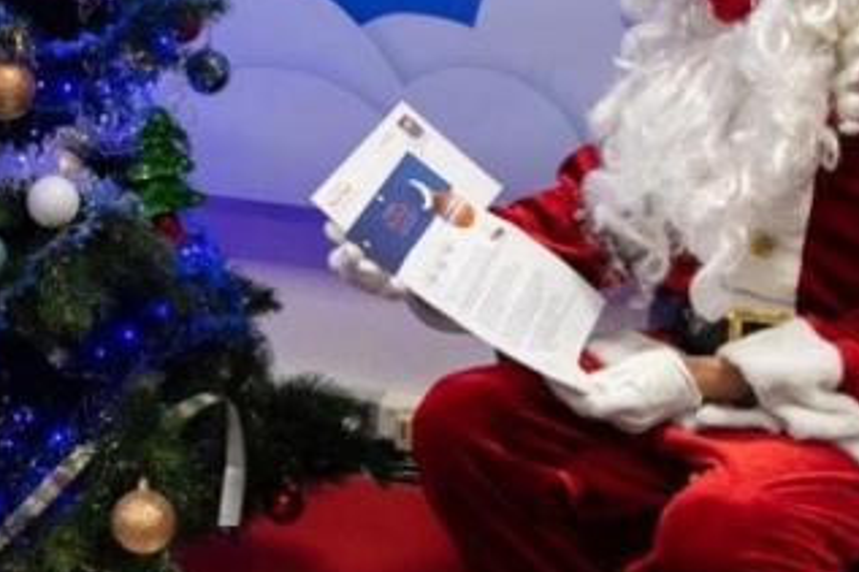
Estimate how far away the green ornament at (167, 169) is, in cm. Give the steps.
Edges: (151, 109), (174, 215)
Real span ≈ 16.4 cm
Span in the image = √((174 - 151)² + (215 - 109)²) = 108 px
Focal length ≈ 1480 px
Distance = focal length · real span / span in the image = 1480 · 16.4 / 108 = 224.7 cm
